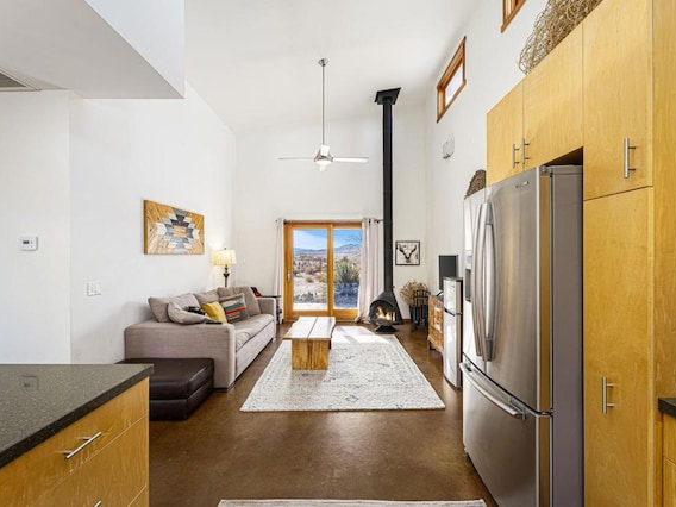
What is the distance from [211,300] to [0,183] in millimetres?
2704

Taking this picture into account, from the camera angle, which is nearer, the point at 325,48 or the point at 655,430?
the point at 655,430

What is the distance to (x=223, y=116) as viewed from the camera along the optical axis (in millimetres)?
6370

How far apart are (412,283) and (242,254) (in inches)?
133

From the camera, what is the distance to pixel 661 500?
1172 mm

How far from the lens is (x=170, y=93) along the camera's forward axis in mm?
2853

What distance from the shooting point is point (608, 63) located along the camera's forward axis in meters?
1.37

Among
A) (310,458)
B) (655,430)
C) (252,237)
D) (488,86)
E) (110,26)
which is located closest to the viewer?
(655,430)

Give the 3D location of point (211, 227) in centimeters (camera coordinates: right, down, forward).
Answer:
(-207, -42, 613)

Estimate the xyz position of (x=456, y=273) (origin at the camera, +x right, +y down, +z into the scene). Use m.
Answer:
(1.63, 0.27, 5.11)

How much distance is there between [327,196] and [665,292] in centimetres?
645

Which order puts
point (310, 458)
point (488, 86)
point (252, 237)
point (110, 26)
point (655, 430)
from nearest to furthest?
point (655, 430) → point (110, 26) → point (310, 458) → point (488, 86) → point (252, 237)

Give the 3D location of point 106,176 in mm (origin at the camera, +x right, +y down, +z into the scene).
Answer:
(-2124, -704, 3445)

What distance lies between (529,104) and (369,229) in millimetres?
5373

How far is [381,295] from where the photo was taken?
21.9 feet

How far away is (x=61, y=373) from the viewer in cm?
137

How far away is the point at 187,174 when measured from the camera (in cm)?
518

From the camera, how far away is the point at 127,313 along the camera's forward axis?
3753 mm

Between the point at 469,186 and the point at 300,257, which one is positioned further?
the point at 300,257

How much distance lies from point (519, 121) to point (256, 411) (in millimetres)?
2961

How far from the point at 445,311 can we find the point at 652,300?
3.07 metres

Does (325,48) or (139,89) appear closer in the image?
(139,89)

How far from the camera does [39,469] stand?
3.02 feet
